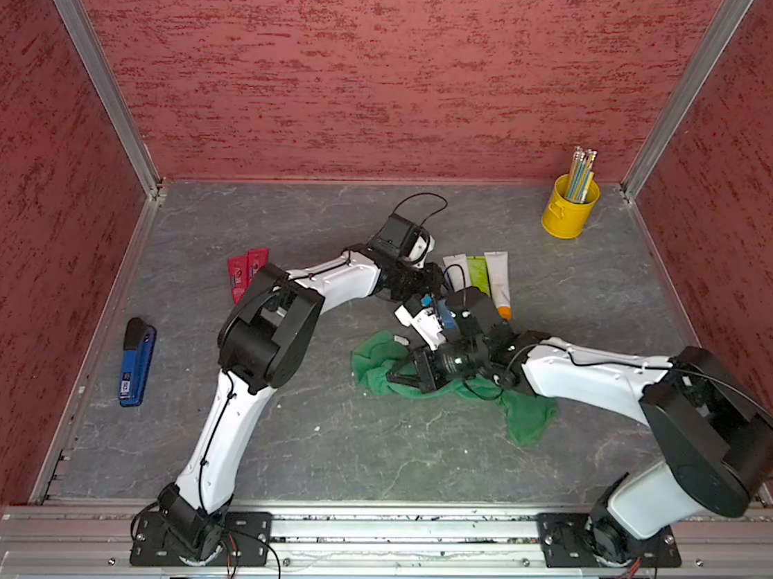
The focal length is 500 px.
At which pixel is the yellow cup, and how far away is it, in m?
(563, 218), 1.081 m
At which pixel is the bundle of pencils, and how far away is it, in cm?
(584, 160), 105.4 cm
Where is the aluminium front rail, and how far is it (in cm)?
(747, 539), 77.1 cm
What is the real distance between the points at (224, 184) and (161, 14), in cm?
41.8
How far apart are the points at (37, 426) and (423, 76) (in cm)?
95.4
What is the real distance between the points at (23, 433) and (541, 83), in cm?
114.3
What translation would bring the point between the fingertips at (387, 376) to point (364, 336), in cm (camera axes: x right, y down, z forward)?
-4.1, -3.8, 13.7
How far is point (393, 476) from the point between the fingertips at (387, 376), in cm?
15.7
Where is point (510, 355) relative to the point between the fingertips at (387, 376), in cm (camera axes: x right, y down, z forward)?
15.6, -7.9, -17.6
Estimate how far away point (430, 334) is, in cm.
79.9
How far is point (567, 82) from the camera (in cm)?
103.8
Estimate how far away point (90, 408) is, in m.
0.89
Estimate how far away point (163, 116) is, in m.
1.12
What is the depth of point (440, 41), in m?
0.97
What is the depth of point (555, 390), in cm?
61.3
